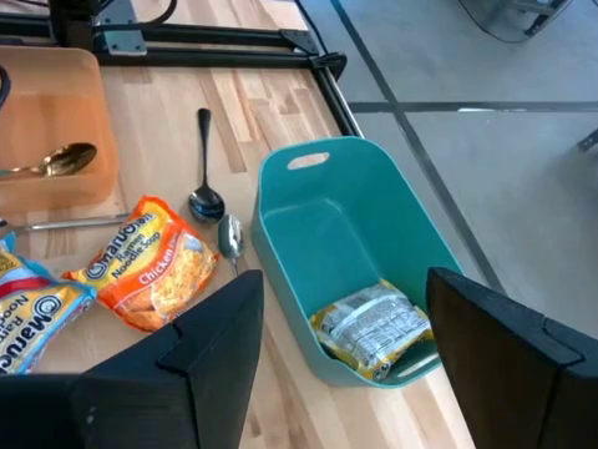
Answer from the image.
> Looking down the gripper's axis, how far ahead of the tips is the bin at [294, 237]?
about 40.4cm
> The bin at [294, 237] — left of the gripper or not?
yes
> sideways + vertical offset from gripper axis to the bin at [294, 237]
3.9cm left / 15.5cm down
